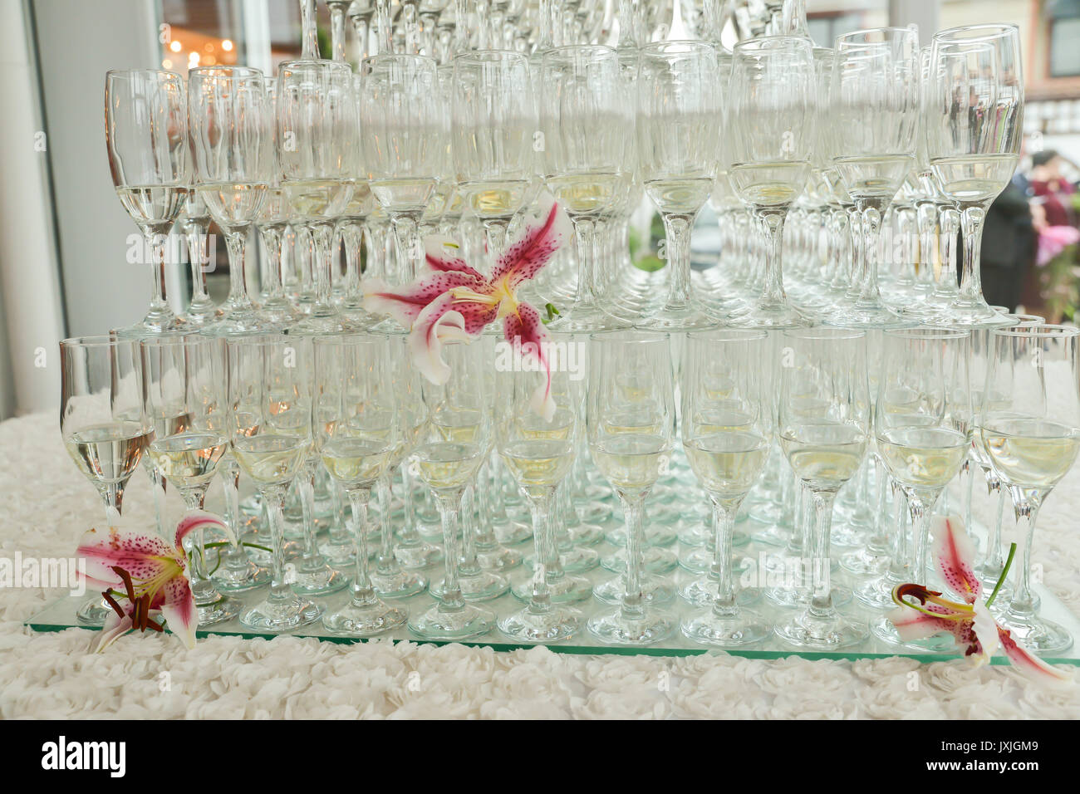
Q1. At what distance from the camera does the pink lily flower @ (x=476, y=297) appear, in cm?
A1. Its depth is about 85.3 centimetres.

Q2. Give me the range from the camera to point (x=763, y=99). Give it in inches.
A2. About 34.3 inches.

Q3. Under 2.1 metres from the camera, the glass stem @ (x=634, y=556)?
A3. yes

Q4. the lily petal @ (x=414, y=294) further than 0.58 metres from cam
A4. yes

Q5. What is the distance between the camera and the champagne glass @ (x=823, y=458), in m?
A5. Looks like 0.849 metres.

